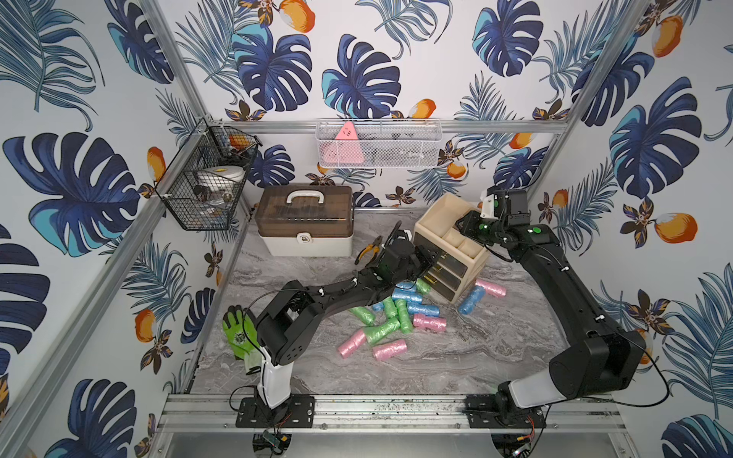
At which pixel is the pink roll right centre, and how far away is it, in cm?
(436, 324), 88.7 cm
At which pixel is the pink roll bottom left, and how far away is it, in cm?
(359, 336), 87.4 cm
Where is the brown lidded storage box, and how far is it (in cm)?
(289, 223), 97.5 cm
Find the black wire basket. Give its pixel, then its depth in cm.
(204, 184), 82.1 cm
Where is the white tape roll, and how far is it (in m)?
(223, 175), 0.820 m
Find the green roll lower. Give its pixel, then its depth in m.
(374, 334), 0.860 m
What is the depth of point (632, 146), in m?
0.732
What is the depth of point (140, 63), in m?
0.692
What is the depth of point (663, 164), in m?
0.650
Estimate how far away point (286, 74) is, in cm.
84.4
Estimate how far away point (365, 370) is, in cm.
83.2
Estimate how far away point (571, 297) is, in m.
0.471
